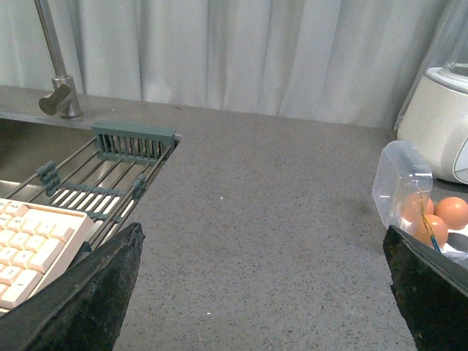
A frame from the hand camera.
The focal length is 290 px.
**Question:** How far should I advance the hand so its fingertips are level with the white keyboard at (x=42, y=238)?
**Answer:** approx. 164 millimetres

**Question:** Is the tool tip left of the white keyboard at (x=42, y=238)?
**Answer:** no

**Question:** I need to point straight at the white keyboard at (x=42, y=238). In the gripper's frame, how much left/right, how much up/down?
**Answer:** 219 millimetres left; 146 millimetres down

